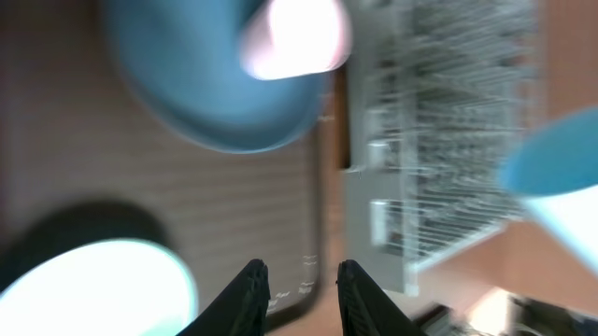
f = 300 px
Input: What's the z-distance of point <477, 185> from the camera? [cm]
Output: ~61.5 centimeters.
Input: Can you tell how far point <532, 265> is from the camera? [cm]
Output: ~76.6 centimeters.
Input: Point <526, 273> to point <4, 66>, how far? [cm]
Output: ~102.8 centimeters.
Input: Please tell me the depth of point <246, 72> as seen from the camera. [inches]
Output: ~12.4 inches.
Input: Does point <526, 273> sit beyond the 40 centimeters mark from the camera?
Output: Yes.
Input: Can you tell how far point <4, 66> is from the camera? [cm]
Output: ~20.4 centimeters.
